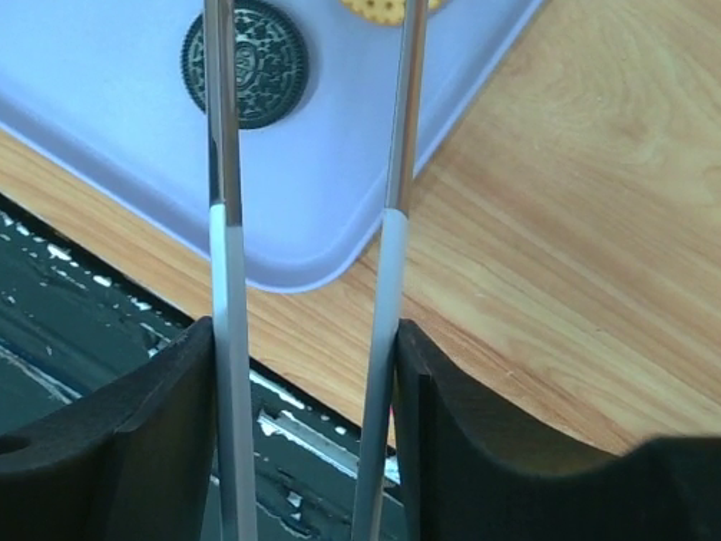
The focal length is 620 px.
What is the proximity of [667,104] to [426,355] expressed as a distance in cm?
16.3

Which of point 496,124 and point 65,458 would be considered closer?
point 65,458

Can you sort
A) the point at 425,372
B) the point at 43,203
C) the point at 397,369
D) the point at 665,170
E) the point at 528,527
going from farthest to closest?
the point at 43,203 > the point at 665,170 > the point at 397,369 > the point at 425,372 > the point at 528,527

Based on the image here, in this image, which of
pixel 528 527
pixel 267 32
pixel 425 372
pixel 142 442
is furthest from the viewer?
pixel 267 32

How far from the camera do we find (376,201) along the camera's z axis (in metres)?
0.241

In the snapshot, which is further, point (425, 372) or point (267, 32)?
point (267, 32)

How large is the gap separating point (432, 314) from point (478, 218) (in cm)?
4.6

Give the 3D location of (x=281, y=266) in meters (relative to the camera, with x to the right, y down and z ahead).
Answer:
(-0.033, -0.002, 0.258)

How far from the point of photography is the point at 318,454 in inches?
11.78

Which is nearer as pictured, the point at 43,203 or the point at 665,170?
the point at 665,170

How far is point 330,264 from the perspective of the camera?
25.1 cm

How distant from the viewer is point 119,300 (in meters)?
0.277

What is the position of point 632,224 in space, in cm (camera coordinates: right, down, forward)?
(10.5, -1.8, 24.2)

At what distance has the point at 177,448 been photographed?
104mm

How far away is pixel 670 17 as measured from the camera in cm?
21.3

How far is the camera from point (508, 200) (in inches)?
9.54

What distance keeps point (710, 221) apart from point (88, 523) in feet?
0.791

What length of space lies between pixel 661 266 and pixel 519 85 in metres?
0.092

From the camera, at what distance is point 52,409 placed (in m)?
0.298

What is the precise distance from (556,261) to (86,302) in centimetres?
20.7

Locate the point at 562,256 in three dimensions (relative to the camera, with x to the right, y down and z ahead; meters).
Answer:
(0.080, -0.006, 0.249)

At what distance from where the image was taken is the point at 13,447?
0.073 meters
